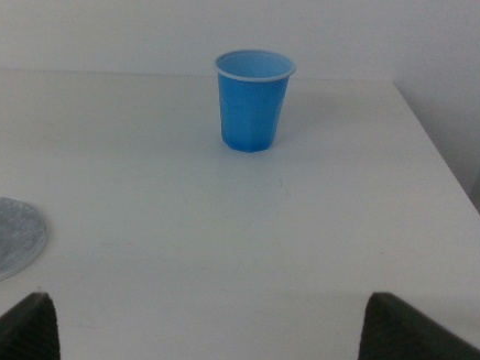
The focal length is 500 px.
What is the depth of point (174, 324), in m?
0.296
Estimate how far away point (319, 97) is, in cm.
57.3
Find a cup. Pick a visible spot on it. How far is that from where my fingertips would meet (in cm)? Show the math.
Where the fingertips would meet: at (207, 335), depth: about 11.9 cm
Cup: at (251, 100), depth: about 42.4 cm
Forward = object depth - fingertip depth = 42.4 - 11.9 = 30.5 cm
Right of the fingertips: about 5.7 cm
Down from the fingertips: about -11.7 cm
Straight-line distance = sqrt(forward^2 + right^2 + down^2) = sqrt(30.5^2 + 5.7^2 + (-11.7)^2) = 33.2 cm
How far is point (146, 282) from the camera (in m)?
0.325
